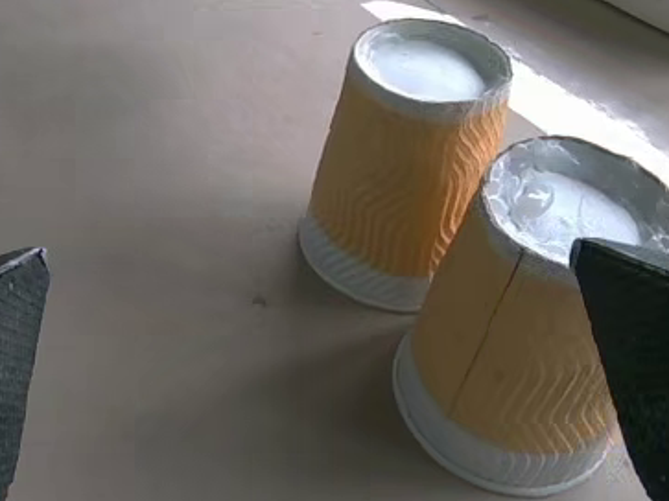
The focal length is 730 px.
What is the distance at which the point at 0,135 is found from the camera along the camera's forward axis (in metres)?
0.319

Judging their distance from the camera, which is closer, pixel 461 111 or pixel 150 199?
pixel 461 111

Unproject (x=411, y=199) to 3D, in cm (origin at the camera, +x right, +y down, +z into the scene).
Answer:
(2.4, -1.7, 23.9)

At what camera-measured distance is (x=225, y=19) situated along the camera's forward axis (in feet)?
1.345

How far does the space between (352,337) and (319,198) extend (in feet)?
0.170

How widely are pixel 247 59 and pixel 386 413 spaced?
0.714 feet

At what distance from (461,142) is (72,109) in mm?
202

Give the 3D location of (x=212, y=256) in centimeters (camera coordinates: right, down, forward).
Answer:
(-4.8, 0.2, 28.1)

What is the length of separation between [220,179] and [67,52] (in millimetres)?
134

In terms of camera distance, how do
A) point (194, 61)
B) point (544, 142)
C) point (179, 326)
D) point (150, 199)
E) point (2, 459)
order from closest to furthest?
point (2, 459) < point (544, 142) < point (179, 326) < point (150, 199) < point (194, 61)

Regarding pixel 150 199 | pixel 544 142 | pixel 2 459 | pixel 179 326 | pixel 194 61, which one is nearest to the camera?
pixel 2 459

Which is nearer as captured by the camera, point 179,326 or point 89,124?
point 179,326

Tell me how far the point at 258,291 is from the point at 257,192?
0.056 metres

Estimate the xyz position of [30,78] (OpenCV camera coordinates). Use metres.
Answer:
(-0.157, -0.088, 0.353)

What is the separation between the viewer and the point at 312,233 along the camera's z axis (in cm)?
27.7

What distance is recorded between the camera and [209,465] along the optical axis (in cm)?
22.2

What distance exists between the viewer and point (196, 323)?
258mm

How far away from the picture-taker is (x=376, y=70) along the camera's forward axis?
0.234 metres

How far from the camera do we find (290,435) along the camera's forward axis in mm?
233

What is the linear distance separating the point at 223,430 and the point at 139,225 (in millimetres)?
98

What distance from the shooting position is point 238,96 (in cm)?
35.8

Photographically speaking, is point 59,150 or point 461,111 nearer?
point 461,111

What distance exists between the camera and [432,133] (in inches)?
8.86
